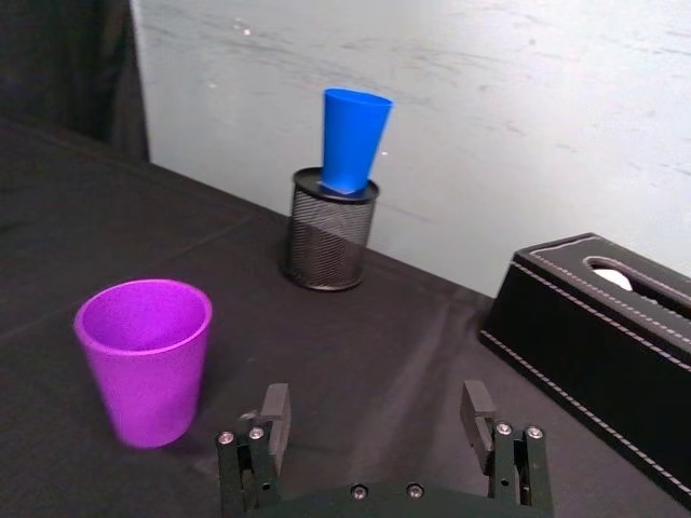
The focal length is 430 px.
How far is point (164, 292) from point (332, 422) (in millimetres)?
136

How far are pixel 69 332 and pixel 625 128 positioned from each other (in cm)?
66.2

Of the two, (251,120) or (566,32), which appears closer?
(566,32)

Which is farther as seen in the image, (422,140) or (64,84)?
(64,84)

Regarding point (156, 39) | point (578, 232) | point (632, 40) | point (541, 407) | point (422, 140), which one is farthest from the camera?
point (156, 39)

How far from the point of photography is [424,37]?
2.096ft

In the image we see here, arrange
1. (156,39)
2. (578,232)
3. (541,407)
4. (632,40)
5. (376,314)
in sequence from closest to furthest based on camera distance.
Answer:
1. (541,407)
2. (376,314)
3. (632,40)
4. (578,232)
5. (156,39)

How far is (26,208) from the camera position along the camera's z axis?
455mm

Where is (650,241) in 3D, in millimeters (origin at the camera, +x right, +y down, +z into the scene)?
(426, -26, 588)

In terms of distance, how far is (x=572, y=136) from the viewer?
58.8cm

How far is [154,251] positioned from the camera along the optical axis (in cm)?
42.7

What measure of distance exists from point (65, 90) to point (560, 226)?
3.163ft

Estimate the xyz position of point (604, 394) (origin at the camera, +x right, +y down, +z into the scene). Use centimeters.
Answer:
(18.6, 9.7, 30.3)

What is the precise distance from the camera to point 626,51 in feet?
1.724

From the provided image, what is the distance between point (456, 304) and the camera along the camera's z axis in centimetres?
43.4

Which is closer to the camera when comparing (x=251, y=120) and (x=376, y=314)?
(x=376, y=314)

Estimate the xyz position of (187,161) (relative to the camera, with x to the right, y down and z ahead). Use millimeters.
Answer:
(-372, -232, 999)

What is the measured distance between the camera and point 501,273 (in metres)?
0.717

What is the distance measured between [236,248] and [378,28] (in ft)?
1.462

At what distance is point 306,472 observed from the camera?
0.812 ft

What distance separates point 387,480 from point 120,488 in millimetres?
147

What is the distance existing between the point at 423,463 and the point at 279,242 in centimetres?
29.4

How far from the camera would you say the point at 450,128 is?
26.36 inches
